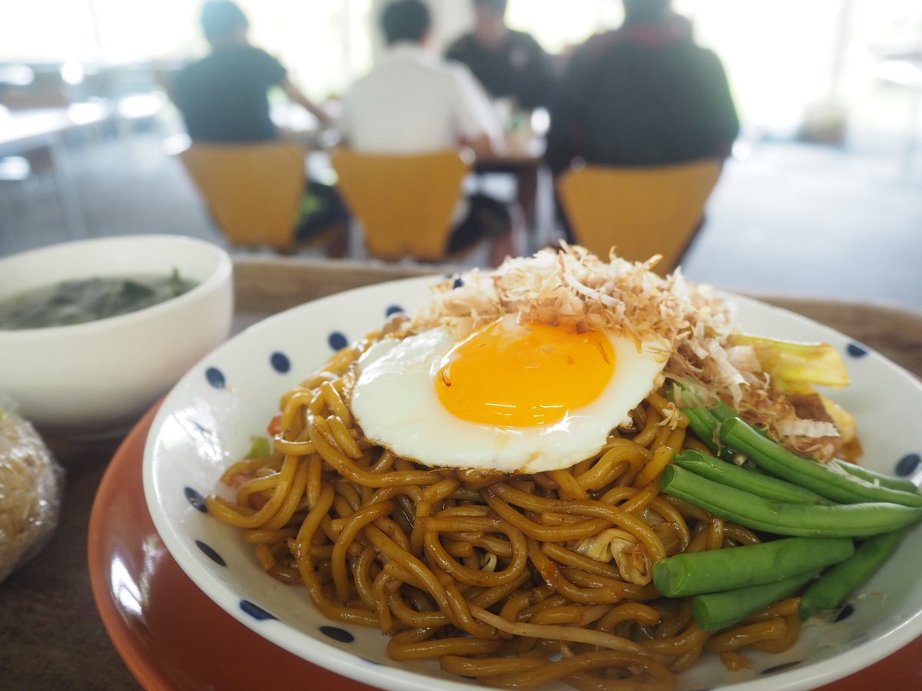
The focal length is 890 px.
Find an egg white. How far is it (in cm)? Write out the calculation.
Location: (485, 447)
Edges: (350, 405), (630, 411)
Apparent size = √((630 - 350)² + (411 - 405)²) = 280 px
Physical size ≈ 8.3 cm
Distance = focal length × physical size / apparent size = 890 × 8.3 / 280 = 26.4 cm
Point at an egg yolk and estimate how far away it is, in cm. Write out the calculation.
Location: (522, 373)
Edges: (436, 384), (613, 362)
Apparent size = √((613 - 436)² + (384 - 362)²) = 178 px
Physical size ≈ 5.3 cm
Distance = focal length × physical size / apparent size = 890 × 5.3 / 178 = 26.5 cm
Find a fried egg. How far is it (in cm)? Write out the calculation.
Location: (502, 392)
Edges: (350, 406), (655, 378)
Apparent size = √((655 - 350)² + (406 - 378)²) = 306 px
Physical size ≈ 9.1 cm
Distance = focal length × physical size / apparent size = 890 × 9.1 / 306 = 26.5 cm
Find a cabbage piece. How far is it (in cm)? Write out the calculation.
Location: (796, 361)
Edges: (730, 341), (847, 376)
Apparent size = √((847 - 730)² + (376 - 341)²) = 122 px
Physical size ≈ 4.1 cm
Distance = focal length × physical size / apparent size = 890 × 4.1 / 122 = 29.9 cm
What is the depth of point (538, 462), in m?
0.251
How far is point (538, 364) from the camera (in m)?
0.264
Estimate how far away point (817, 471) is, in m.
0.256
